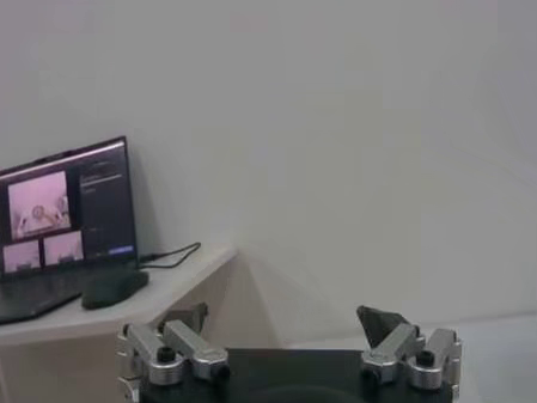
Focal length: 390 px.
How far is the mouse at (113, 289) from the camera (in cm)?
51.1
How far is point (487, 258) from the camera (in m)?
0.663
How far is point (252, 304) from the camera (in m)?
0.769
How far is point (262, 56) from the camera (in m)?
0.700
